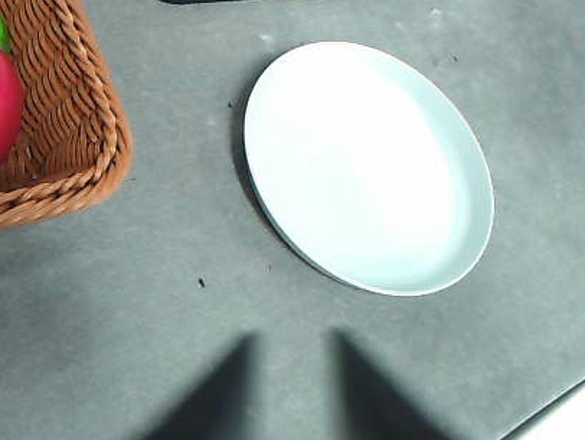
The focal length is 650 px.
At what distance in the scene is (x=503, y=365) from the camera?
428 millimetres

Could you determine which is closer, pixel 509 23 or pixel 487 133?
pixel 487 133

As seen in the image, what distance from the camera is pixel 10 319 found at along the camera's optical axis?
0.315 meters

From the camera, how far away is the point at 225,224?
38.4cm

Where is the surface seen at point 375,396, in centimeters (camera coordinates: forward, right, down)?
(9.6, 1.2, 2.5)

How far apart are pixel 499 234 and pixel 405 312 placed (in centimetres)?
11.1

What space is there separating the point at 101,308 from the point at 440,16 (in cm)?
37.9

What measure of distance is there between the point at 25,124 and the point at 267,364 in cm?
18.1

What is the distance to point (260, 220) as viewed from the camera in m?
0.395

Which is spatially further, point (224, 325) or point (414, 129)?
point (414, 129)

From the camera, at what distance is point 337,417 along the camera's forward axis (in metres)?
0.366

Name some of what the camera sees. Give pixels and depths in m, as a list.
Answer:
- basket (69,90): 0.321 m

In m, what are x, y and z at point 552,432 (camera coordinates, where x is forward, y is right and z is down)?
(0.423, 0.165, 0.134)

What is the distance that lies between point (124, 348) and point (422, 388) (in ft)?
0.583

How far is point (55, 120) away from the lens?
1.078ft

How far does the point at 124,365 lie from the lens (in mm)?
329

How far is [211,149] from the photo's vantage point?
40.0 centimetres

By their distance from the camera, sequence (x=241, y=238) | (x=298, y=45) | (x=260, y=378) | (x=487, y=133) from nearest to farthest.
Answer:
(x=260, y=378)
(x=241, y=238)
(x=298, y=45)
(x=487, y=133)
